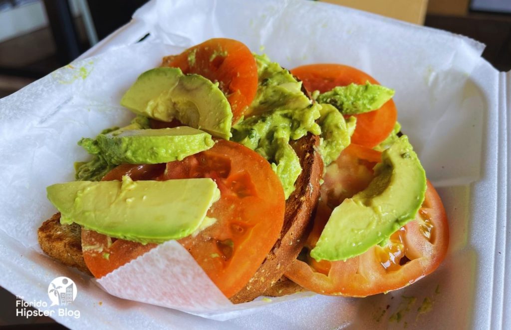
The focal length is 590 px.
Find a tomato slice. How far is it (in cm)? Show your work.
Pixel: (232, 215)
Opposite edges: (83, 251), (282, 195)
Apparent size = sqrt((282 - 83)^2 + (251 - 195)^2) = 207 px
True size ≈ 7.8 cm
Depth = focal length * true size / apparent size = 590 * 7.8 / 207 = 22.2 cm
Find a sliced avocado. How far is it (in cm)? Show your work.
Pixel: (136, 206)
Opposite edges: (48, 198), (209, 207)
Apparent size = sqrt((209 - 48)^2 + (207 - 198)^2) = 161 px
True size ≈ 5.9 cm
Depth = focal length * true size / apparent size = 590 * 5.9 / 161 = 21.6 cm
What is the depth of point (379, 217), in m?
0.239
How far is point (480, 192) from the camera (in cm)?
26.9
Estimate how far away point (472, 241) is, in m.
0.252
